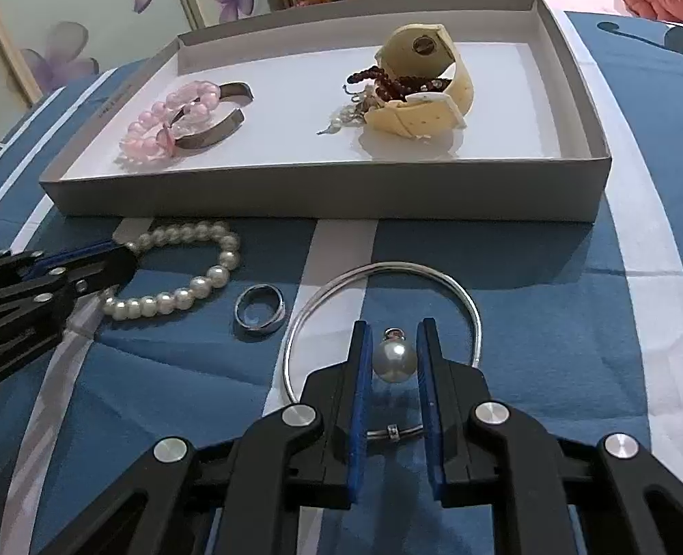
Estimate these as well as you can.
<question>Of the spot at [565, 523] and the spot at [674, 350], which sits deeper in the scene?</question>
<answer>The spot at [674, 350]</answer>
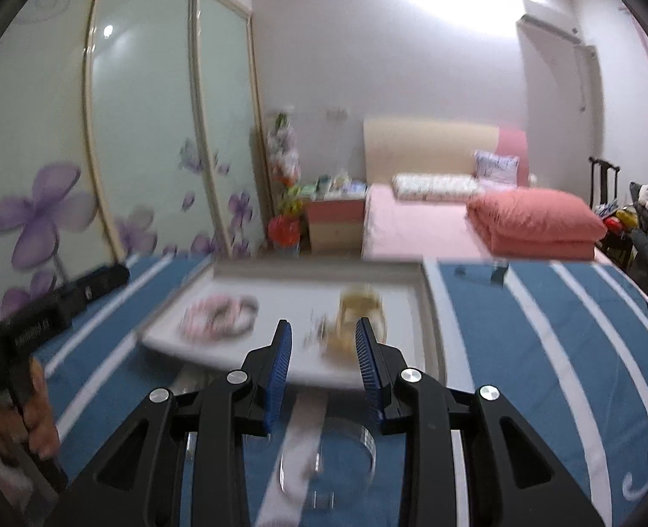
<question>Of the spot at [378, 459] and the spot at [469, 155], which sits deeper in the scene?</question>
<answer>The spot at [469, 155]</answer>
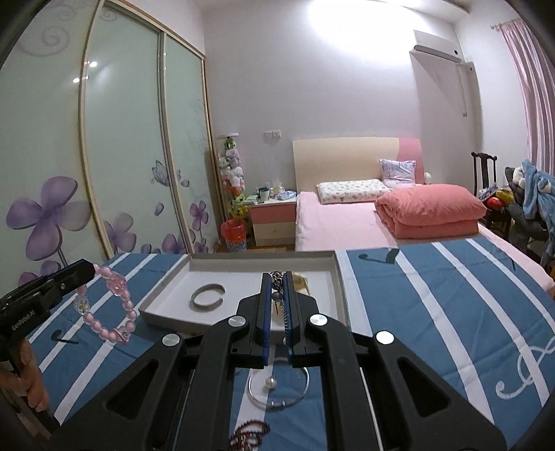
<question>Of the spot at [240, 352] and the spot at [319, 222], which sits deeper in the scene?</question>
<answer>The spot at [319, 222]</answer>
